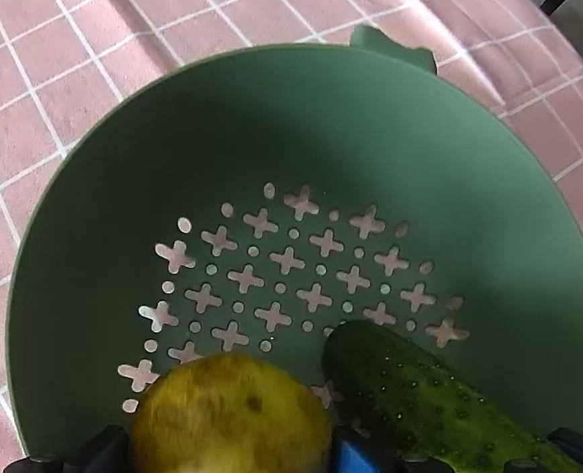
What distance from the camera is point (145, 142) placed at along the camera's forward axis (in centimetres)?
16.3

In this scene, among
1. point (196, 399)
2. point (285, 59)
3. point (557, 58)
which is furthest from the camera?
point (557, 58)

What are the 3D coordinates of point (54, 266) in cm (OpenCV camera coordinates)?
(-7.4, 0.8, 14.4)

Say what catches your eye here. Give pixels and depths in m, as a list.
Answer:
- yellow pear [233,447]: 0.112 m
- green colander [360,139]: 0.200 m
- cucumber [427,407]: 0.142 m

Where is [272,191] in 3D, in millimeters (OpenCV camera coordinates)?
(-8, -20, 217)

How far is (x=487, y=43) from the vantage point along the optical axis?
0.297 m

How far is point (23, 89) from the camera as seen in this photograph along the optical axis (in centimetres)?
24.0

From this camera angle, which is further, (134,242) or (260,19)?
(260,19)

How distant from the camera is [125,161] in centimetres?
16.0

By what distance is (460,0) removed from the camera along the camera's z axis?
310 millimetres

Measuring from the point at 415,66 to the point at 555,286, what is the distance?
9.7cm

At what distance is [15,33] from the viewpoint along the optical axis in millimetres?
252

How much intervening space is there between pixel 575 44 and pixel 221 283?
1.091 m

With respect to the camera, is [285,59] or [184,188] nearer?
[285,59]

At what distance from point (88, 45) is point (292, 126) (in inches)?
5.75

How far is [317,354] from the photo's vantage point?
0.673 ft

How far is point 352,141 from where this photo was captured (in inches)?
7.91

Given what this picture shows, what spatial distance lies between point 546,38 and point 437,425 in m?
0.307
